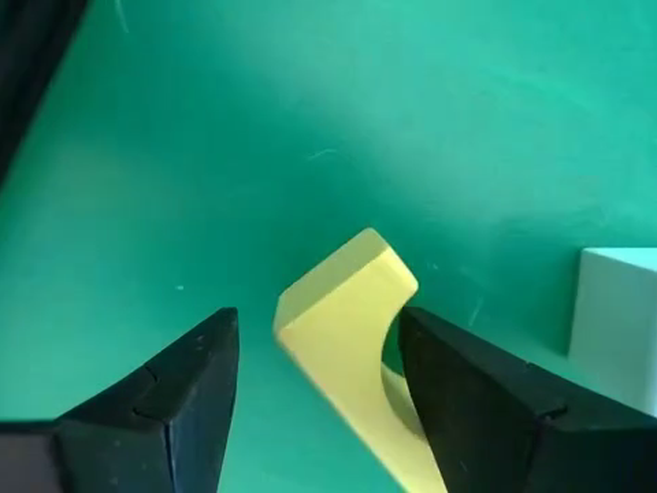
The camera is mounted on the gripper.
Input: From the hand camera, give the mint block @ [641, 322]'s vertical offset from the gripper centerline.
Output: up: 1.0 cm
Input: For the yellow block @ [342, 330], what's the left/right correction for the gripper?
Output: right: 0.3 cm
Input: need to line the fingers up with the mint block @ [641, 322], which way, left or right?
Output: right
